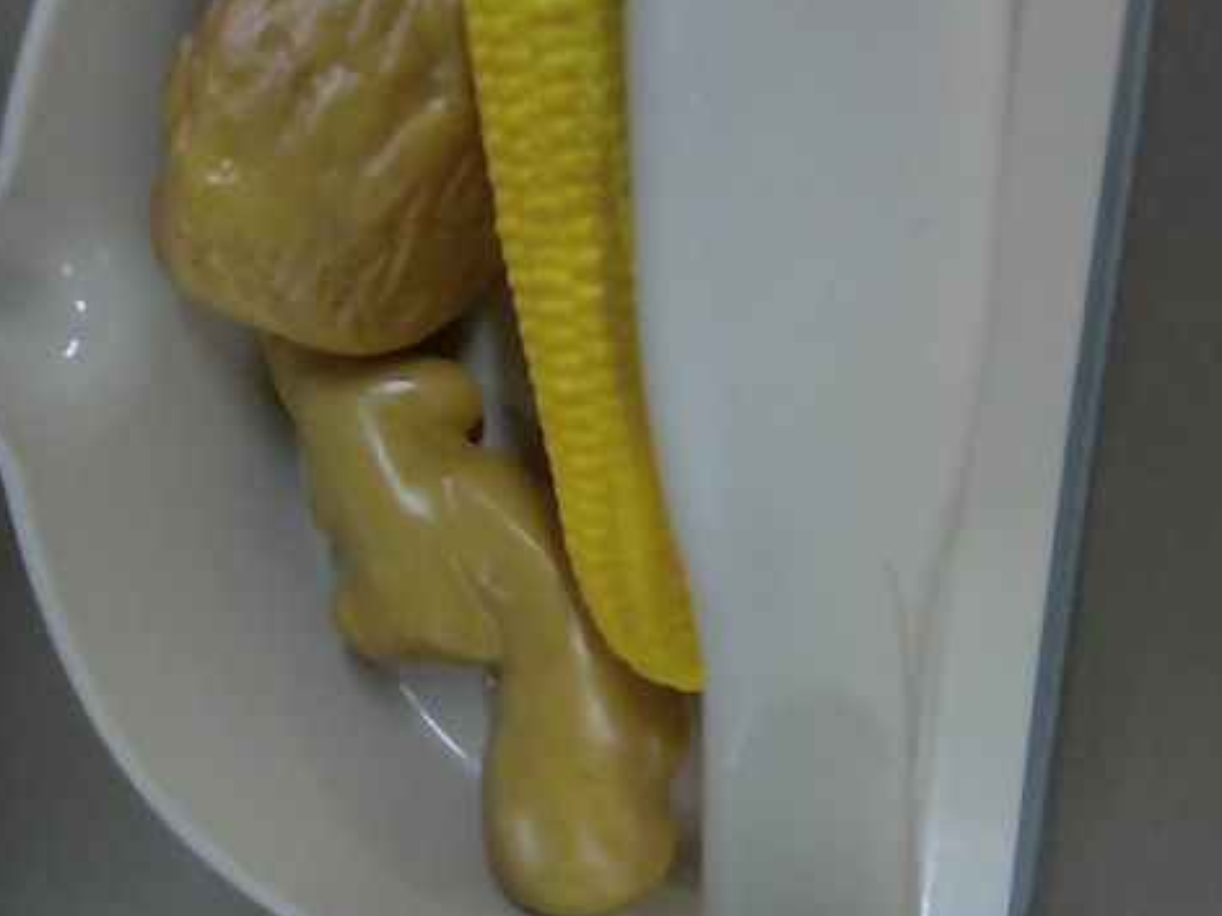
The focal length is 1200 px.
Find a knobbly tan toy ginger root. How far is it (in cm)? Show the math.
Position in the image: (496, 618)
Edge pixels: (311, 352), (653, 885)
Size in the image = √((653 − 311)² + (885 − 352)²) = 633 px
Physical size ≈ 10.8 cm
Depth = focal length × physical size ÷ size in the image = 1200 × 10.8 ÷ 633 = 20.5 cm
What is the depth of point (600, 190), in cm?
15.1
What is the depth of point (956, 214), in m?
0.13
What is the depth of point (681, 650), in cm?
17.4
